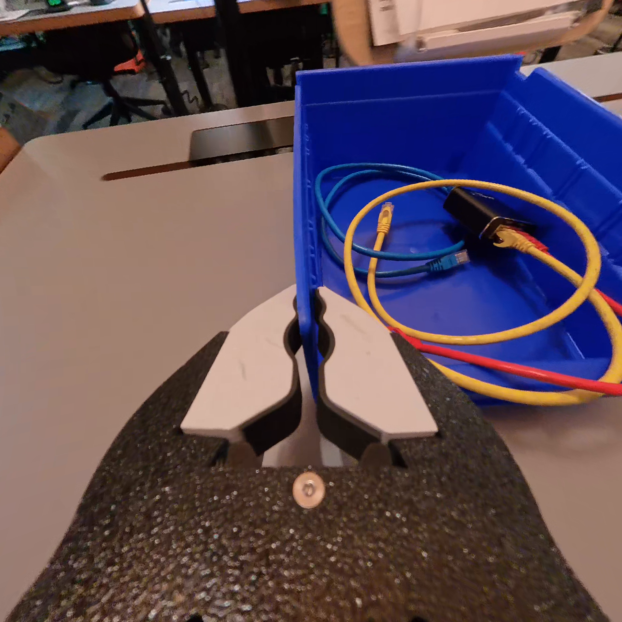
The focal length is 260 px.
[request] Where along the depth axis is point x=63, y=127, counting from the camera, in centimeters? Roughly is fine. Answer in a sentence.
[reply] The z-distance from the camera to point x=63, y=127 is 213 cm.
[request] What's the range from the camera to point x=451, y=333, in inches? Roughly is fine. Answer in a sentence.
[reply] From the viewpoint of this photo, point x=451, y=333 is 8 in away.
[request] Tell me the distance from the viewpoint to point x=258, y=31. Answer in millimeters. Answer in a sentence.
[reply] Point x=258, y=31 appears at a camera distance of 1211 mm.
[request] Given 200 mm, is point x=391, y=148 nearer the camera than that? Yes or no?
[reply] no
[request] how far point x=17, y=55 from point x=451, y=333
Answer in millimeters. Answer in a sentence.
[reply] Going straight from point x=17, y=55 to point x=451, y=333 covers 1963 mm.
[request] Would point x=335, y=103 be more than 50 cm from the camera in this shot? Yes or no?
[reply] no
